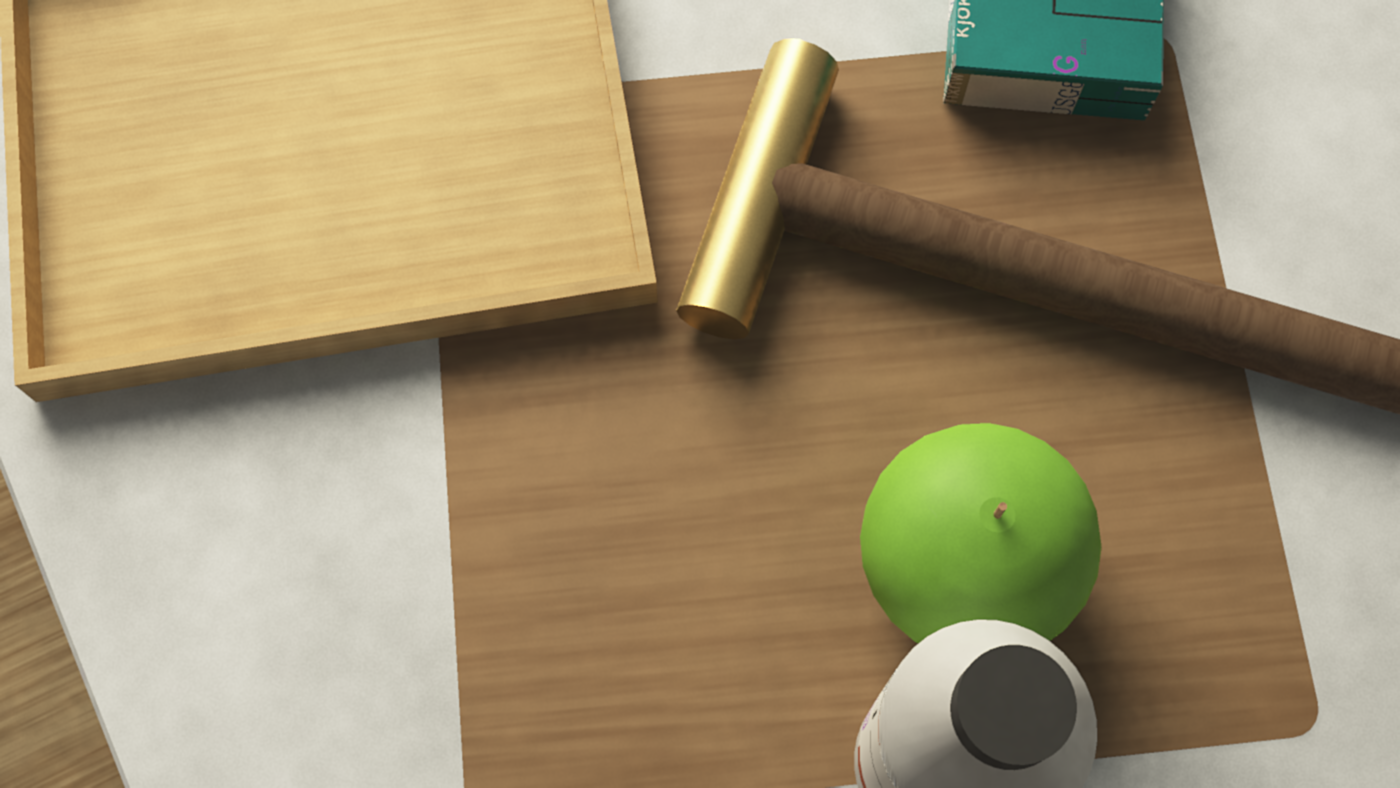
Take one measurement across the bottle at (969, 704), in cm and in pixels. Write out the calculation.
Physical span ≈ 6.0 cm
Opposite edges: (873, 704), (1092, 704)
Apparent span = 1092 - 873 = 219 px
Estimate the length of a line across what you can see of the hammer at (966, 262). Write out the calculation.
Physical span ≈ 23.0 cm
Opposite edges: (725, 176), (1342, 397)
Apparent span = √((1342 - 725)² + (397 - 176)²) = 655 px
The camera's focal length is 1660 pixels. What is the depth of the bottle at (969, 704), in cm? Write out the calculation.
Depth = focal length × physical span / apparent span = 1660 × 6.0 / 219 = 45.5 cm
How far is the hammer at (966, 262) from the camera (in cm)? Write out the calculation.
Depth = focal length × physical span / apparent span = 1660 × 23.0 / 655 = 58.3 cm
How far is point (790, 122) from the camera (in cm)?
59.6
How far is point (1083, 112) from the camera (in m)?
0.622
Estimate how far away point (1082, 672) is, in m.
0.558
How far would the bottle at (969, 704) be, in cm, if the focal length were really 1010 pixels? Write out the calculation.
Depth = focal length × physical span / apparent span = 1010 × 6.0 / 219 = 27.7 cm
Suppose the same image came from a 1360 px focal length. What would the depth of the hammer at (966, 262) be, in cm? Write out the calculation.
Depth = focal length × physical span / apparent span = 1360 × 23.0 / 655 = 47.8 cm
